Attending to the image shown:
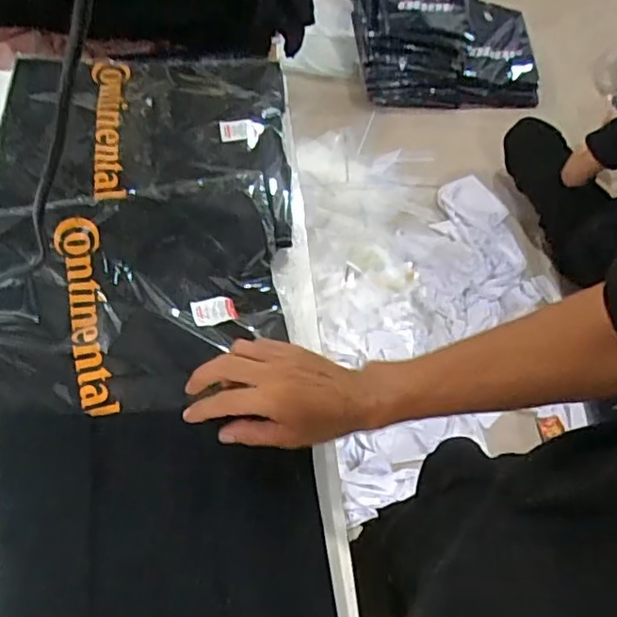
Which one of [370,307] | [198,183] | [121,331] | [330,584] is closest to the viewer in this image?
[330,584]

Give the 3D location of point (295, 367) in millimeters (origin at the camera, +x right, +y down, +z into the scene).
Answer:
(-12, 52, 536)

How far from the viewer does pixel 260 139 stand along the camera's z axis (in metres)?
0.744

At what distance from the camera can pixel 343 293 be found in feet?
5.595

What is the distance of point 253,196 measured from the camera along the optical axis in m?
0.702

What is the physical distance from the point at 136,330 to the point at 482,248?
55.86 inches

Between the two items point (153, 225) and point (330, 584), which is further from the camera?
point (153, 225)

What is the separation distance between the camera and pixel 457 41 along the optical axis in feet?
6.966

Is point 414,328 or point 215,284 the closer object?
point 215,284

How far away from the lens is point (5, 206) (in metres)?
0.654

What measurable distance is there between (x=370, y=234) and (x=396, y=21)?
68.3 centimetres

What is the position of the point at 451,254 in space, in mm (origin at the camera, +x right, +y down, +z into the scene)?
(408, -152, 1806)

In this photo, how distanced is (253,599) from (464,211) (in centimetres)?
160.3

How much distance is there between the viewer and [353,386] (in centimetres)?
53.0

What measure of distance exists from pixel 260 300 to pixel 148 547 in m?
0.269

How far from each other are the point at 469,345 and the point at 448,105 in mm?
1930

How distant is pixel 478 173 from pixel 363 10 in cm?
73.7

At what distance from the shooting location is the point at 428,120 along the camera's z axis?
2.209 meters

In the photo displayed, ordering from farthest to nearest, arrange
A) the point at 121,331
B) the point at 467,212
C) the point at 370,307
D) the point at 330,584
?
the point at 467,212
the point at 370,307
the point at 121,331
the point at 330,584

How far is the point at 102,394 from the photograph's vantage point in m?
0.580

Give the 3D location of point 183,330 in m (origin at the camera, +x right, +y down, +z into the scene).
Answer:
(-0.129, 0.023, 0.621)

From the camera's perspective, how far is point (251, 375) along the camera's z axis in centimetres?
52.6

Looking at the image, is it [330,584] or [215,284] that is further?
[215,284]
